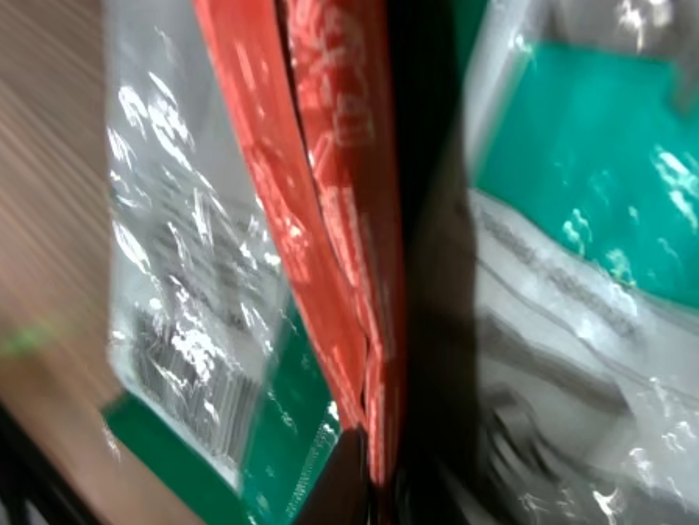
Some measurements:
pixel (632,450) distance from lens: 7.1 centimetres
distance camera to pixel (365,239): 7.1 centimetres
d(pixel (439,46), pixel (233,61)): 3.1 centimetres
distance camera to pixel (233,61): 7.7 centimetres
